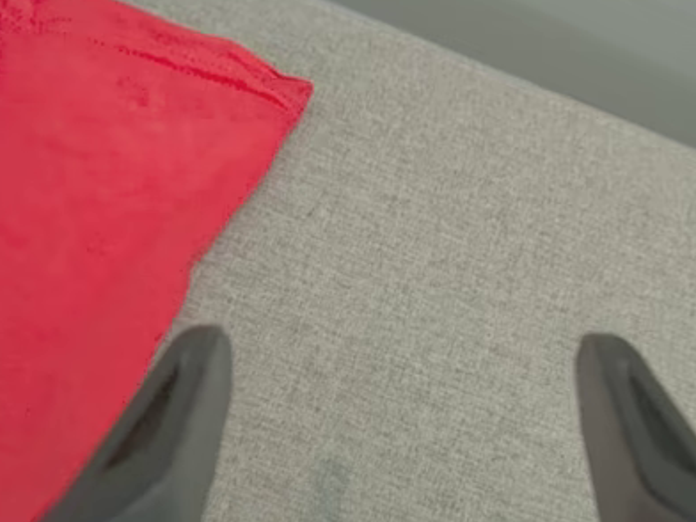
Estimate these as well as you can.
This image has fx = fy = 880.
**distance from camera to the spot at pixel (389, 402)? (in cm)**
~25.6 cm.

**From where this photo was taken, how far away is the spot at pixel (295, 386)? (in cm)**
~25.2 cm.

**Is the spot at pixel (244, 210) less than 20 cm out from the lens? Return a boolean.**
False

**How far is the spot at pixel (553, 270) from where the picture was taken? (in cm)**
~28.3 cm.

